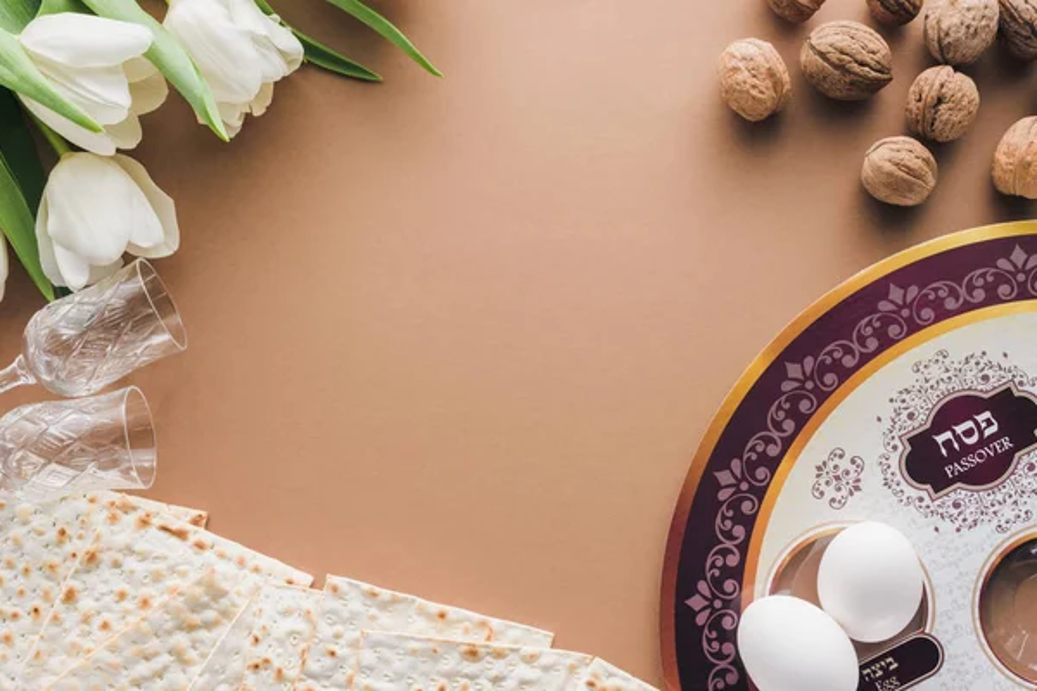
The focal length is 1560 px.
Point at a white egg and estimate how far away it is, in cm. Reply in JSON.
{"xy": [870, 581], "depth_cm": 67.6}
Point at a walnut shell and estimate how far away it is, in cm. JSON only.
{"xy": [847, 61], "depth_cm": 71.4}
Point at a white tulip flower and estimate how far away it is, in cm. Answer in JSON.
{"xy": [95, 76], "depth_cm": 65.4}
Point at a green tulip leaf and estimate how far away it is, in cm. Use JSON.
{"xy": [334, 59], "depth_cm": 74.5}
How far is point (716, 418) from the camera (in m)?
0.72
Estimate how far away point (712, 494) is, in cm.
71.8
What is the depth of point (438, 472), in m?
0.73
